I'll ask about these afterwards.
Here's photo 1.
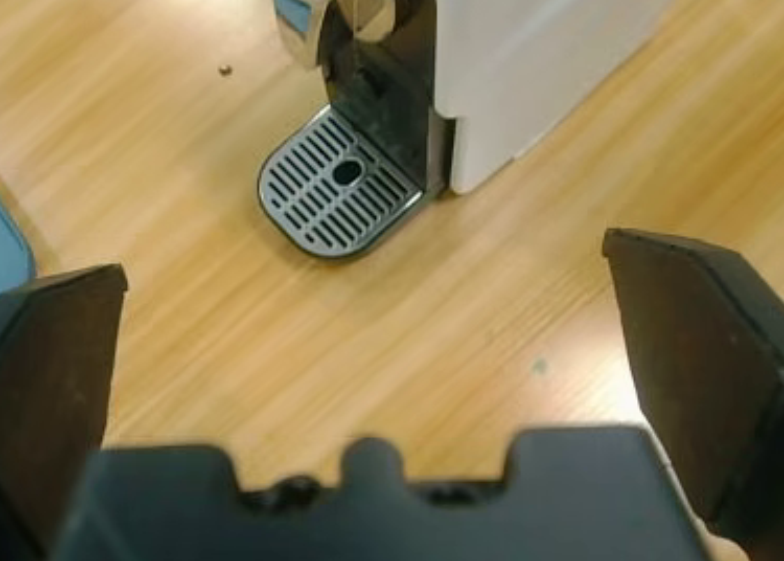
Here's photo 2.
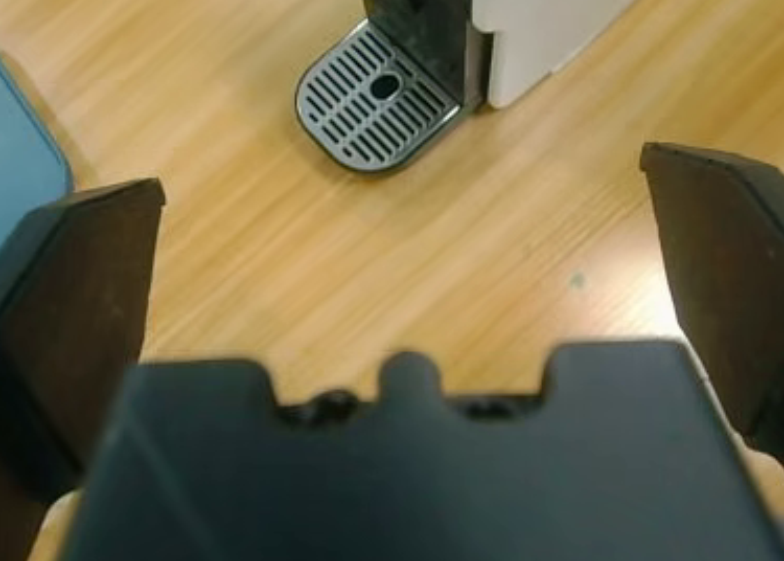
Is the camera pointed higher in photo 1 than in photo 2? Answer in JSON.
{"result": "yes"}
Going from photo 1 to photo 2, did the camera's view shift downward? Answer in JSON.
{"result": "yes"}
